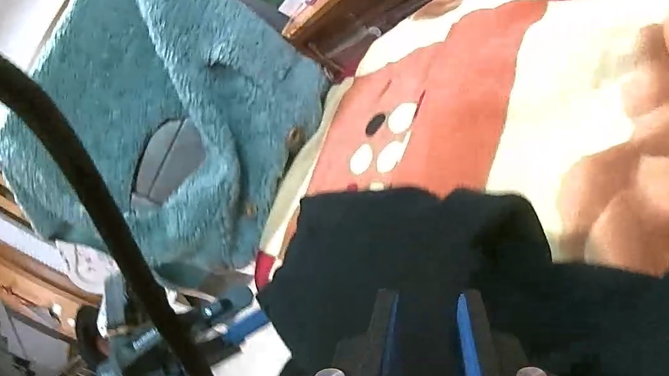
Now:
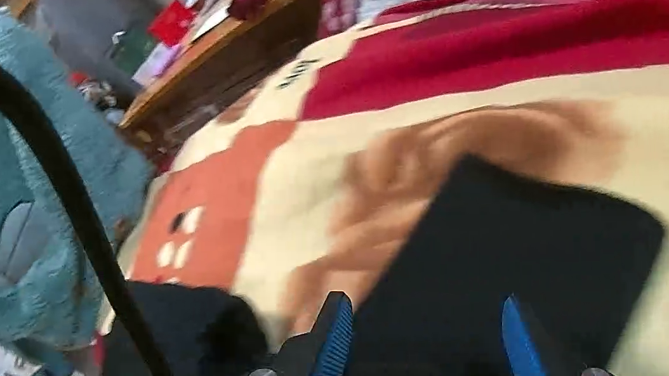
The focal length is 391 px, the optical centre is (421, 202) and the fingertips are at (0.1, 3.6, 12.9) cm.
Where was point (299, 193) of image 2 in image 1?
[573, 72]
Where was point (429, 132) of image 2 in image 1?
out of view
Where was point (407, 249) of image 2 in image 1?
out of view
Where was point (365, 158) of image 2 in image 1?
[665, 31]
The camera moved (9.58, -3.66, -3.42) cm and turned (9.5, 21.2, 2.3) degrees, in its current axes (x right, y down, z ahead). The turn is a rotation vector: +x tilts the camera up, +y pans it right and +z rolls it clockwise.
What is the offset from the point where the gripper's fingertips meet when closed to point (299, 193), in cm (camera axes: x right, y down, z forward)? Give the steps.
Match in image 1: (573, 72)
Lens distortion: too large to triangulate
Depth by eye ≈ 27.7 cm
Right of the camera ≈ -8.9 cm
Down from the camera ≈ -0.7 cm
Offset = (right, down, depth) - fingertips = (-8.9, -0.7, 27.7) - (0.1, 3.6, 12.9) = (-9.0, -4.3, 14.8) cm
Between the fingers? no
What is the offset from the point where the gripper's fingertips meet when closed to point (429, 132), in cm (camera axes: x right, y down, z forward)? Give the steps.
Match in image 1: out of view, so can't triangulate
Depth by eye ≈ 23.1 cm
Right of the camera = (x - centre x) · depth / focal length = (429 - 421) · 23.1 / 391 = 0.5 cm
Down from the camera = (y - centre y) · depth / focal length = (132 - 202) · 23.1 / 391 = -4.1 cm
Offset = (right, down, depth) - fingertips = (0.5, -4.1, 23.1) - (0.1, 3.6, 12.9) = (0.4, -7.7, 10.2) cm
Between the fingers? no
